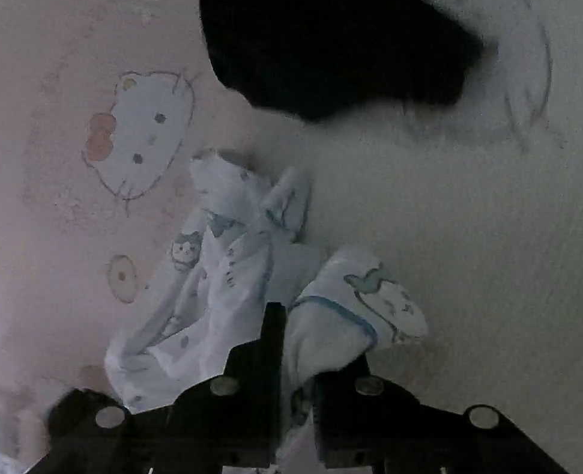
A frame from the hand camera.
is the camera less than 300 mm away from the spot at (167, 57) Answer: no
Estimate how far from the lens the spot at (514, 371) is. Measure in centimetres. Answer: roughly 12.0 cm
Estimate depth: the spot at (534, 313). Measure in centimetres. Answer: roughly 11.9 cm
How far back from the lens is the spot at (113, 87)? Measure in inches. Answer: roughly 17.4 in
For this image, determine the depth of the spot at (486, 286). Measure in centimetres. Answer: roughly 13.9 cm
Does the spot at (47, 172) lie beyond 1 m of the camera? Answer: no
